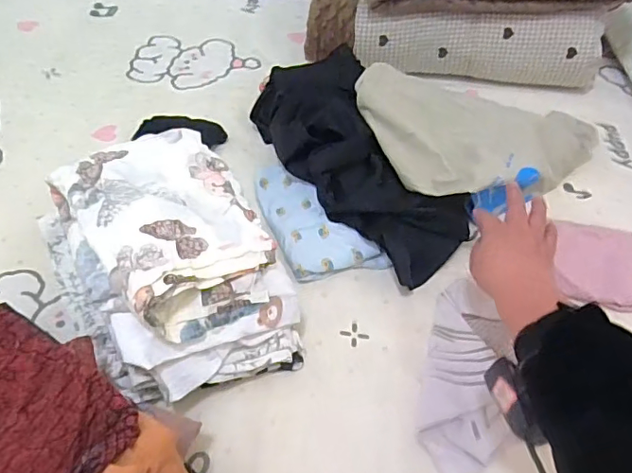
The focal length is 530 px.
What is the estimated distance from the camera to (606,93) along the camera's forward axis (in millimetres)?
884

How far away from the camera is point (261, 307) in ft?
1.71

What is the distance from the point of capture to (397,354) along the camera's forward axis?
571 mm

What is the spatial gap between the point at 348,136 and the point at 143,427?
1.429 ft

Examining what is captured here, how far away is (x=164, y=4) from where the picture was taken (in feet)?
3.42

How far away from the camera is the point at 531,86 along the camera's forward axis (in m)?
0.89

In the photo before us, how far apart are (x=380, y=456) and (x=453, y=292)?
0.682ft

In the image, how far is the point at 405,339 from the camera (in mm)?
584

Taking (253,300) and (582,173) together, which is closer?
(253,300)

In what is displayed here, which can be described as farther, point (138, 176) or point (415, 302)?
point (415, 302)

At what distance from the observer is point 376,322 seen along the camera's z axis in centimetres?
59.6

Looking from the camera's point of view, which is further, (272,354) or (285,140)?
(285,140)

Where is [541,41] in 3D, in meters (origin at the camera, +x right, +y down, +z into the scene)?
(0.356, -0.308, 0.835)

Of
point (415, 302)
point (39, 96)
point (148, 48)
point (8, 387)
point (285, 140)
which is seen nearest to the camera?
point (8, 387)

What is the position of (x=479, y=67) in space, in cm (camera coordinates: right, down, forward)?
(27.3, -28.2, 88.4)

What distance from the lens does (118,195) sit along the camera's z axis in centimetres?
50.3

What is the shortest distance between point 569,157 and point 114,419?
66.5 centimetres

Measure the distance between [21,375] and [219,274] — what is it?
0.17 meters

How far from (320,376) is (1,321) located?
29.5 cm

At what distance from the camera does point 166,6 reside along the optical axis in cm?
103.9

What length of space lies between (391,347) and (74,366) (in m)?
0.32

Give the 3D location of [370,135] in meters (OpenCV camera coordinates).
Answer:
(0.072, -0.133, 0.698)

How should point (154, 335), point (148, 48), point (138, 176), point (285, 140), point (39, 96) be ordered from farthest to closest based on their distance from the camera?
1. point (148, 48)
2. point (39, 96)
3. point (285, 140)
4. point (138, 176)
5. point (154, 335)
